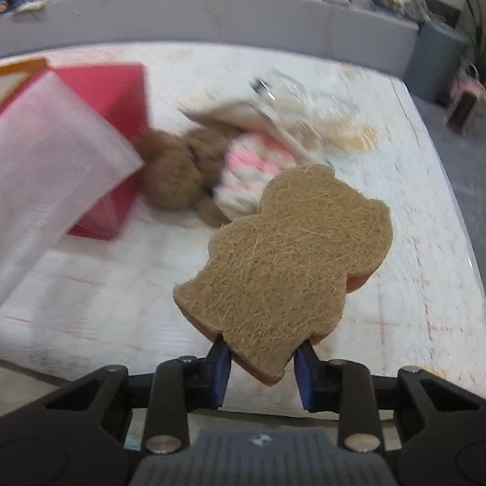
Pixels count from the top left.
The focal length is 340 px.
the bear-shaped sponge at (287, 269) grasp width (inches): 2.4
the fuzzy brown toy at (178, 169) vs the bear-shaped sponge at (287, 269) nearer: bear-shaped sponge
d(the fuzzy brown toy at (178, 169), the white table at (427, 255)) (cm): 25.0
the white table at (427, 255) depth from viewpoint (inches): 12.3
